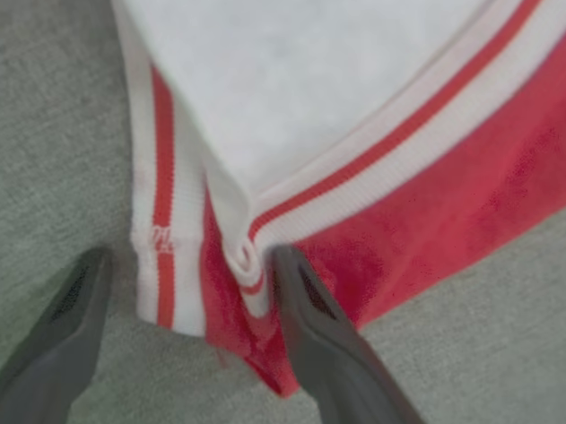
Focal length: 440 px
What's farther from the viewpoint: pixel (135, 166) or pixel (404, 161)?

pixel (404, 161)

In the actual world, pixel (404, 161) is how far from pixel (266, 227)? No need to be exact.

3 cm

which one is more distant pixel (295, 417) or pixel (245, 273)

pixel (295, 417)

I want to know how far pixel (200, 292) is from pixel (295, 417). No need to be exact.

5 cm

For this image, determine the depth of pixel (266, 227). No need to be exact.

10 cm

